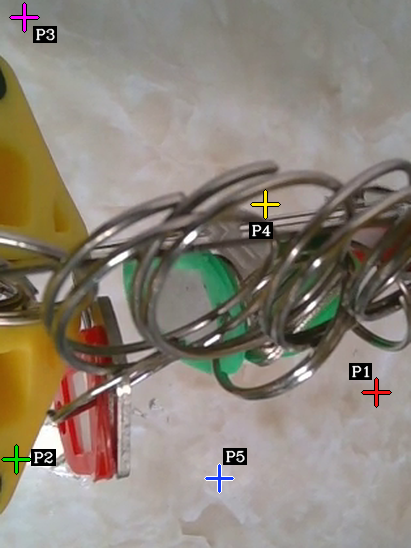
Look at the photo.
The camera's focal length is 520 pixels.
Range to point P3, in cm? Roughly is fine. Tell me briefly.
Maybe 23cm.
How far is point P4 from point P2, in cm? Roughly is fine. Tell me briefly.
I'd say 25cm.
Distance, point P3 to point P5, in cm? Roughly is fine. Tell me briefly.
Somewhere around 28cm.
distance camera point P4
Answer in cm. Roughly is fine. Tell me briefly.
31cm, roughly.
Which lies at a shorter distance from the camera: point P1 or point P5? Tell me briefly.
Point P5 is closer.
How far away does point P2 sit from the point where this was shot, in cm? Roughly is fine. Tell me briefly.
The camera is 7cm from point P2.
